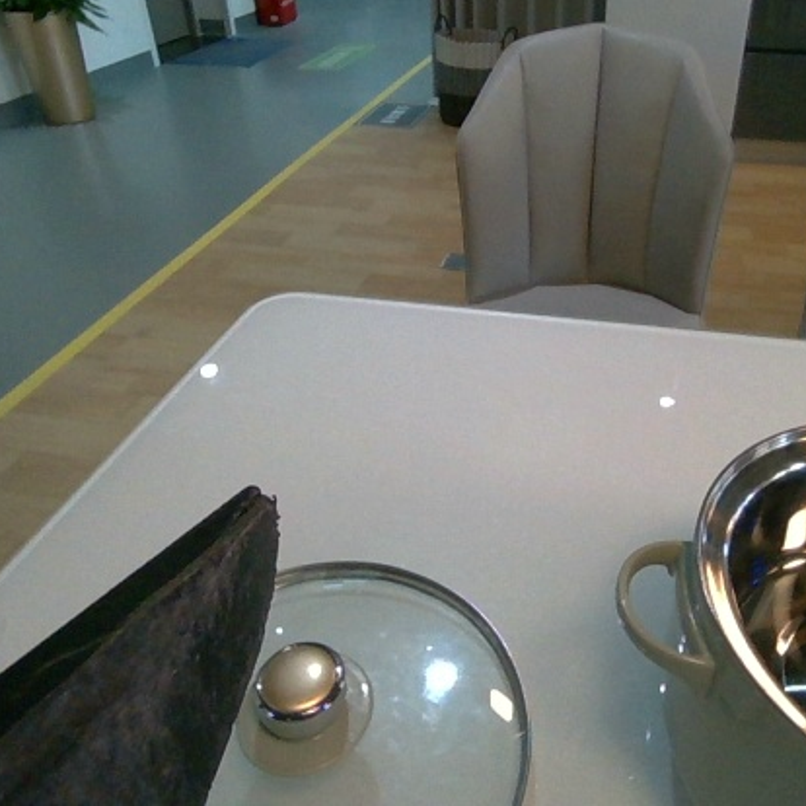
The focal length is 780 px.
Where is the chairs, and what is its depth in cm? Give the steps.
Position in the image: (594, 176)
Endpoints: (459, 156), (726, 186)
Apparent size = sqrt((726 - 459)^2 + (186 - 156)^2) = 269 px
Physical size: about 46.0 cm
Distance = focal length * physical size / apparent size = 780 * 46.0 / 269 = 133.4 cm
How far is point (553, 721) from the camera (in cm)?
44.4
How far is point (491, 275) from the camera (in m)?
1.48
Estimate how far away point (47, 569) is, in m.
0.54
